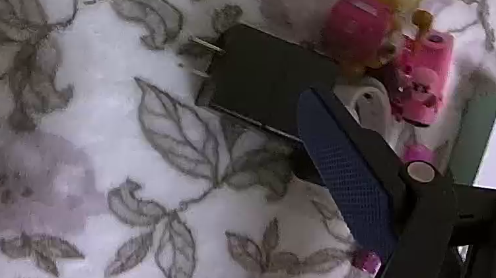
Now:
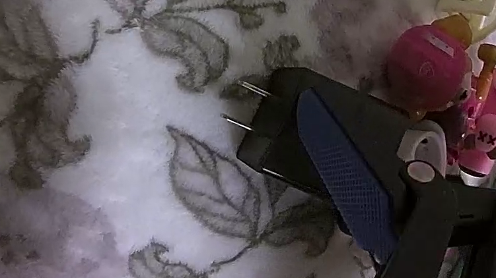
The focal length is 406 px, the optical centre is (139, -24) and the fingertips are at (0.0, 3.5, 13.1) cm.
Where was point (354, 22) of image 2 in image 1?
out of view
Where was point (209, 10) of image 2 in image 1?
out of view
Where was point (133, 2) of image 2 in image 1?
out of view
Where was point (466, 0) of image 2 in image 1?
out of view
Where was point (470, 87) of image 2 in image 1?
[402, 45]
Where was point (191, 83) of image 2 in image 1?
[153, 43]
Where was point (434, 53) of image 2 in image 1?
[360, 14]
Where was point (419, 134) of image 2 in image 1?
[359, 89]
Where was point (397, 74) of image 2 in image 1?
[330, 34]
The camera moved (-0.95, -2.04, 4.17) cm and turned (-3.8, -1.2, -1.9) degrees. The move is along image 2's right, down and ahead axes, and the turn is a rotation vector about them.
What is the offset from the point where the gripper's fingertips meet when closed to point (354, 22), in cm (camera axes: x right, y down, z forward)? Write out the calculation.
Same point in image 1: out of view, so can't triangulate
Depth ~ 15.5 cm
Right of the camera ~ 9.2 cm
Down from the camera ~ 2.0 cm
Offset = (right, down, depth) - fingertips = (9.2, 2.0, 15.5) - (0.0, 3.5, 13.1) = (9.2, -1.5, 2.4) cm
Would the fingertips close on that exact spot? no
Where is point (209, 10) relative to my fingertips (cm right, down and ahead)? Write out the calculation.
Same point in image 1: out of view, so can't triangulate
Depth ~ 14.8 cm
Right of the camera = (x - centre x) * depth / focal length = (209 - 139) * 14.8 / 406 = 2.6 cm
Down from the camera = (y - centre y) * depth / focal length = (10 - (-24)) * 14.8 / 406 = 1.2 cm
Offset = (right, down, depth) - fingertips = (2.6, 1.2, 14.8) - (0.0, 3.5, 13.1) = (2.6, -2.3, 1.7) cm
Would the fingertips close on that exact spot? no
